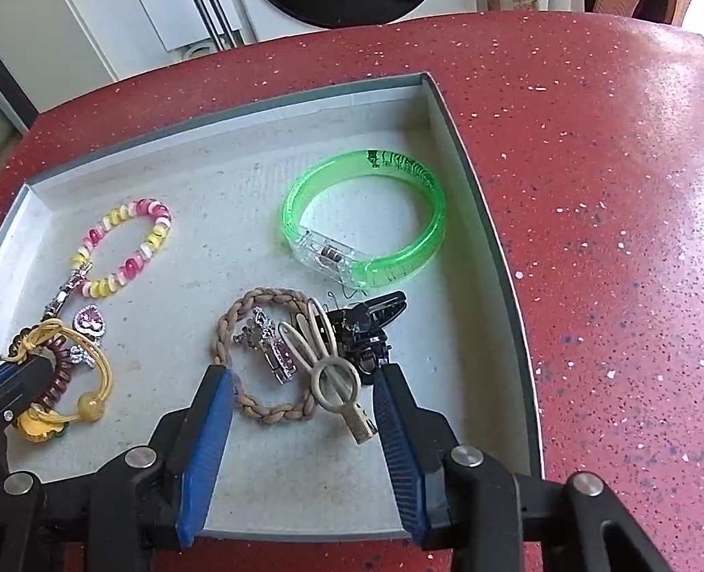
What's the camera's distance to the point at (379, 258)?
6.6 inches

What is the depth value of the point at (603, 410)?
5.5 inches

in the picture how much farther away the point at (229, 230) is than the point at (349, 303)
1.3 inches

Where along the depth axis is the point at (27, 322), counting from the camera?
8.2 inches

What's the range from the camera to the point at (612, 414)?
5.5 inches

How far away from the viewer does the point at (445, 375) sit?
6.2 inches

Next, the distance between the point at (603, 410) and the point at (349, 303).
4.6 inches

